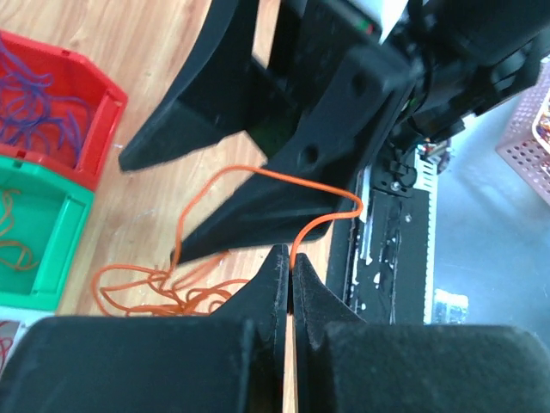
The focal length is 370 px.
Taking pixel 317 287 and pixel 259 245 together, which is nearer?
pixel 317 287

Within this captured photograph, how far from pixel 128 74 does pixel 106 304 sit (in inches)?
10.88

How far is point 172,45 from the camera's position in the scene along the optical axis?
0.498 meters

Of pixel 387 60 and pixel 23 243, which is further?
pixel 23 243

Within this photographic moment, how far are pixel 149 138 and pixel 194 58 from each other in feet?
0.152

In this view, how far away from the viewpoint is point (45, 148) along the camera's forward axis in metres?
0.411

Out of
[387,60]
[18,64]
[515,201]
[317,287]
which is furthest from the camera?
[515,201]

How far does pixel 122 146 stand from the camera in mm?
442

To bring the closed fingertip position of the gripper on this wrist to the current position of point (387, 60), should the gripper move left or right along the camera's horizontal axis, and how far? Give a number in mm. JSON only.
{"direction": "right", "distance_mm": 34}

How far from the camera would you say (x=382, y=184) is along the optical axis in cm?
53.9

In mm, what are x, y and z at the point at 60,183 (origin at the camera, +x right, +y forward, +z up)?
(-201, 357, 21)

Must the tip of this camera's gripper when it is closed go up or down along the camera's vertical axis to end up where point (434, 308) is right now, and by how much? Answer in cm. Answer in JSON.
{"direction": "down", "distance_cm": 12.6}

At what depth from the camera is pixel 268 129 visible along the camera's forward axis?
0.215 meters

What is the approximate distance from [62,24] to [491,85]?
1.568 feet

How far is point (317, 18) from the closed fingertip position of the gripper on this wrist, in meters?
0.098

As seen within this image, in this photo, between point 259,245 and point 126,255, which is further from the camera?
point 126,255

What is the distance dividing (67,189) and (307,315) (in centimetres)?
35.3

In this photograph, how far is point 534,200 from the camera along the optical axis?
64.2 cm

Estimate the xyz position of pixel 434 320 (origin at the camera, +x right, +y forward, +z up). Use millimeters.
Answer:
(226, 512, -161)

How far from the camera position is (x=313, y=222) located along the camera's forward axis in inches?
6.89

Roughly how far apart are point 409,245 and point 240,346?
535 millimetres

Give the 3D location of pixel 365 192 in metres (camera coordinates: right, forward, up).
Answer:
(0.132, 0.533, 0.020)

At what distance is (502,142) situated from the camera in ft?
2.070

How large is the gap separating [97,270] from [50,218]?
72 mm

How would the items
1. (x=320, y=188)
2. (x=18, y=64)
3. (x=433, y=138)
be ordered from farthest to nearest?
(x=433, y=138)
(x=18, y=64)
(x=320, y=188)

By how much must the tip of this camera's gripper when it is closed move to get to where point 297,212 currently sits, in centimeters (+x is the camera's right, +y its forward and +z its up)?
(0.5, 2.8, 1.7)

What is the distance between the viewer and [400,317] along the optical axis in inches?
19.55
